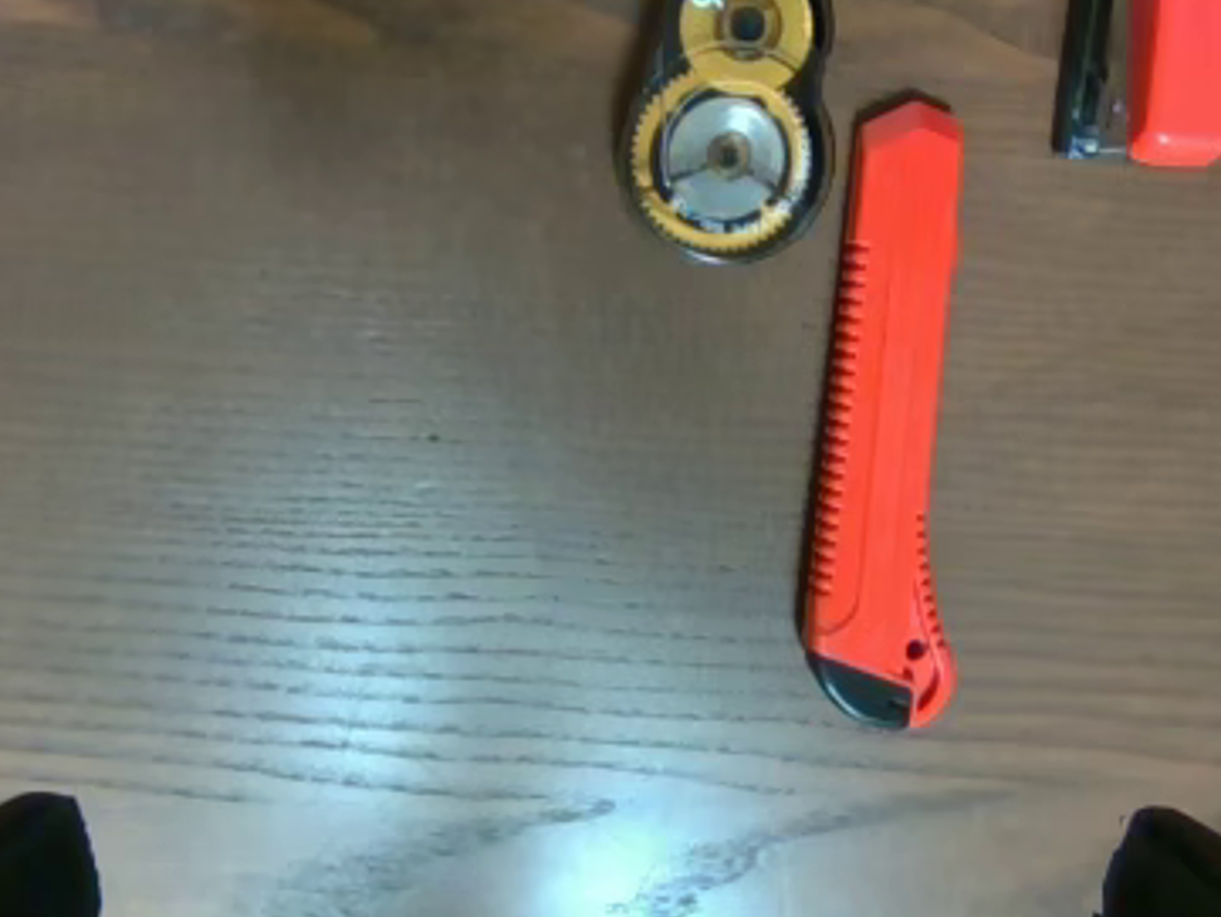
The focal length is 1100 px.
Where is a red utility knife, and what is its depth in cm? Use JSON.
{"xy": [874, 637], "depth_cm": 26.5}
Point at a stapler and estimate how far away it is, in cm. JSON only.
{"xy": [1151, 59], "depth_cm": 22.0}
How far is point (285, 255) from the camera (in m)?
0.247
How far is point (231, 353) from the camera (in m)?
0.250
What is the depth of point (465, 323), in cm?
25.5
